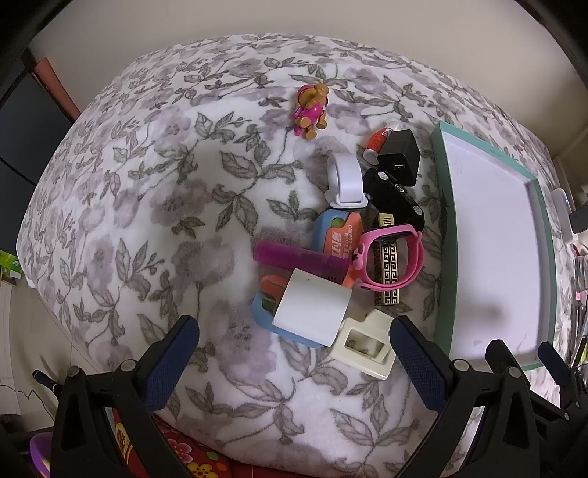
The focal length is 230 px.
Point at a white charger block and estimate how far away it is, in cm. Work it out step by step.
Pixel: (313, 304)
Opposite edges: (283, 295), (342, 319)
Apparent size = √((342 - 283)² + (319 - 295)²) = 64 px
Physical size ≈ 4.1 cm
Depth = focal length · physical size / apparent size = 230 · 4.1 / 64 = 14.7 cm
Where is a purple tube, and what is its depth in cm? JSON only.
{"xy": [289, 257], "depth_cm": 17.7}
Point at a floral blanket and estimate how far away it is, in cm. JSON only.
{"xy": [184, 165], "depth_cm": 23.0}
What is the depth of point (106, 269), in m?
0.199
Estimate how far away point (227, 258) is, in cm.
19.9
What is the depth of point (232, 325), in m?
0.183
